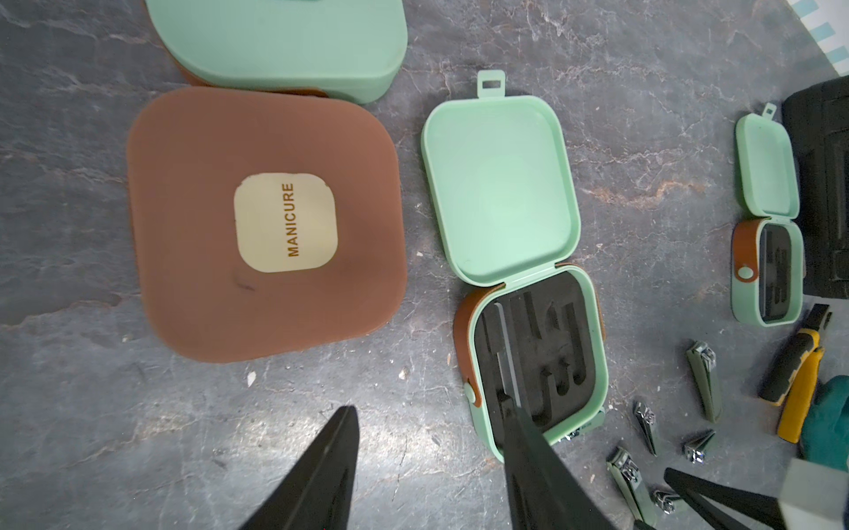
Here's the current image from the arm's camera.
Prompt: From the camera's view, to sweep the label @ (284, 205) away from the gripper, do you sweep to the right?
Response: no

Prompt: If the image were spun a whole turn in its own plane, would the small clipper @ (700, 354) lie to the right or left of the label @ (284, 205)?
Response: right

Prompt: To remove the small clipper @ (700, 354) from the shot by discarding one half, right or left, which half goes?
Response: right

